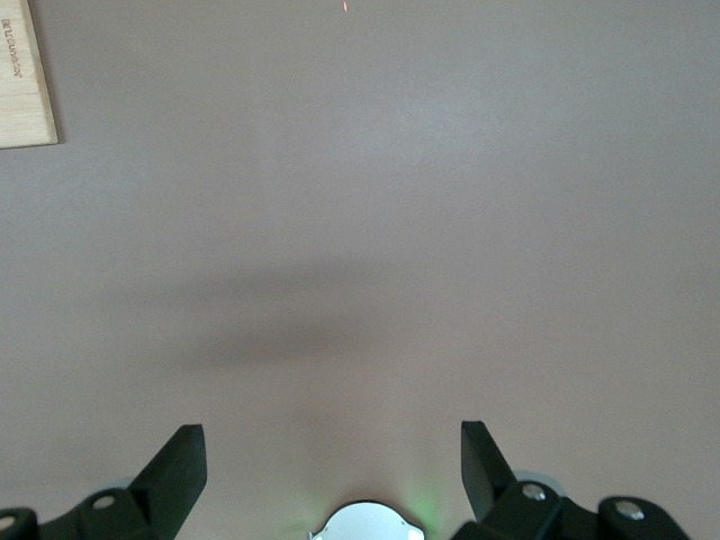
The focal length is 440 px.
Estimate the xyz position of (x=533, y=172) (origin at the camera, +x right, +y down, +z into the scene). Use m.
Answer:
(0.237, -0.137, 0.601)

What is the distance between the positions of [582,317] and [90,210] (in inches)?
28.93

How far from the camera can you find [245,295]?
25.38 inches

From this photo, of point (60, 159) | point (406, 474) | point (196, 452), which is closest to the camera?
point (196, 452)

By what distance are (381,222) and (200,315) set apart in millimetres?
304

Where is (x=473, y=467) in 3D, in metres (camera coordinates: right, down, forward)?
(0.034, 0.061, 0.134)

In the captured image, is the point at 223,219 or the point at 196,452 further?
the point at 223,219

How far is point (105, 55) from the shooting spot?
1.906ft

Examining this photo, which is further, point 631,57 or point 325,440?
point 325,440

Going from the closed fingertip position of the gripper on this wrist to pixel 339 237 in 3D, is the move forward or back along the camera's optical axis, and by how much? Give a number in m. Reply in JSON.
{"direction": "forward", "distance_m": 0.461}

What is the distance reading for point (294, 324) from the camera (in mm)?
652

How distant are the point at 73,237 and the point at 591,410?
822 mm

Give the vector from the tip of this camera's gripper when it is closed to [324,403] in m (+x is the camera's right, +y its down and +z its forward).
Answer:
(-0.049, 0.145, 0.514)

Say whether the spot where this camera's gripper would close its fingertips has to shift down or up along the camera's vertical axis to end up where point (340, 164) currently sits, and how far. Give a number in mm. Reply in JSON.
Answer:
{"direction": "up", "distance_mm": 208}

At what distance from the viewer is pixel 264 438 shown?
69.2 cm

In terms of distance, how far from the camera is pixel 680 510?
2.304ft

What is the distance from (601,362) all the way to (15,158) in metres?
0.905

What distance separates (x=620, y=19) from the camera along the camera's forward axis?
0.559 metres

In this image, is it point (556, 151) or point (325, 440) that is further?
point (325, 440)

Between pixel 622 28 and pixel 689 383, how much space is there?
20.52 inches

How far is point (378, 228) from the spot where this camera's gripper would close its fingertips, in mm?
474

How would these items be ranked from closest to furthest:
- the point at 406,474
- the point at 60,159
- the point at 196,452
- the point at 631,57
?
the point at 196,452 < the point at 631,57 < the point at 60,159 < the point at 406,474

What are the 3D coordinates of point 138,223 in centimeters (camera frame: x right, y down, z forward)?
(-32.4, -7.0, 62.6)

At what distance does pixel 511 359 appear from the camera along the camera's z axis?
65.7cm

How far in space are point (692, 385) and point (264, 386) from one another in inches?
25.80

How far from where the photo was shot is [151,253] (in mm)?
635

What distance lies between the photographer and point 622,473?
69.1cm
